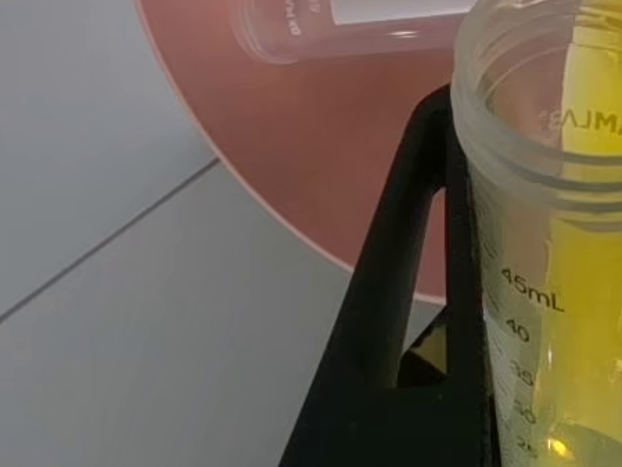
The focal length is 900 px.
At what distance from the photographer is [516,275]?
0.10 m

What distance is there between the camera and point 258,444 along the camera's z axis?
0.69 meters

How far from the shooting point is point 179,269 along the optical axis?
0.48m

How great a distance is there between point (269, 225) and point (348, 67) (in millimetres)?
252

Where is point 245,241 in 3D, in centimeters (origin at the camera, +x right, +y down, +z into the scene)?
(-3.3, 0.4, 51.9)

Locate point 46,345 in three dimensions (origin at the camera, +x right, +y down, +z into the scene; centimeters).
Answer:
(-11.2, 4.8, 43.4)

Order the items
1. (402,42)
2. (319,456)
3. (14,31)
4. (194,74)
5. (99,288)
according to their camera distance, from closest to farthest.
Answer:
(319,456), (402,42), (194,74), (14,31), (99,288)

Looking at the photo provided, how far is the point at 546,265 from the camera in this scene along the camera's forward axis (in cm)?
10.0

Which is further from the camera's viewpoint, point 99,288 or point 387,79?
point 99,288

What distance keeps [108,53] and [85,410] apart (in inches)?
7.91

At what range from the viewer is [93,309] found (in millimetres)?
445

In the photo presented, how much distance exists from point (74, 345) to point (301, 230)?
204mm

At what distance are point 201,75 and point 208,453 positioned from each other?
39.8 cm

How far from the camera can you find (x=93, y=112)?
37.5cm

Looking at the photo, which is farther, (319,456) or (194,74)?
(194,74)

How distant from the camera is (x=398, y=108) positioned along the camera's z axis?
28.8 cm

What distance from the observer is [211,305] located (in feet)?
1.73

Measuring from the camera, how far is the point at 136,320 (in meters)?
0.48

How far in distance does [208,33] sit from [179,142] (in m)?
0.15

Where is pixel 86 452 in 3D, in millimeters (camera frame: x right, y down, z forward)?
(-110, 110, 507)

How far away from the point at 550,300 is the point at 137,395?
0.43 metres

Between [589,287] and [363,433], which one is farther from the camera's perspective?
[589,287]

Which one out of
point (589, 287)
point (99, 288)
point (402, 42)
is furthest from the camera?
point (99, 288)
